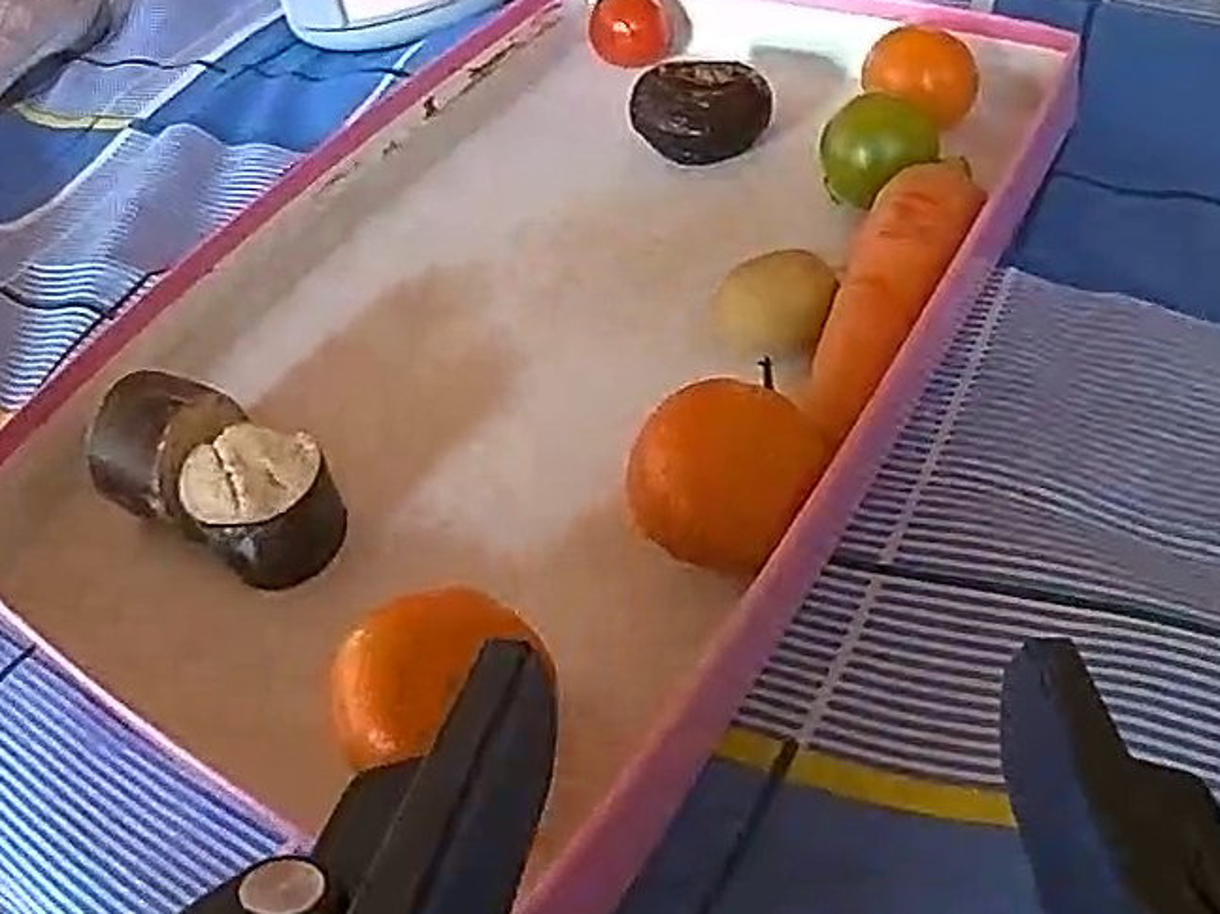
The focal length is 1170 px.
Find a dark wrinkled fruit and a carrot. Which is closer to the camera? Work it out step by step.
Dark wrinkled fruit: at (689, 106), depth ≈ 33.7 cm
Carrot: at (919, 217), depth ≈ 27.3 cm
Comparison: 27.3 < 33.7
Closer to the camera: carrot
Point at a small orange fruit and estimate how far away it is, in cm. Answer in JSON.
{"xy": [919, 63], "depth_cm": 33.6}
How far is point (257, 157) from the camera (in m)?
0.40
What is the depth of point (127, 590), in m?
0.24
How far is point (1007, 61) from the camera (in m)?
0.35
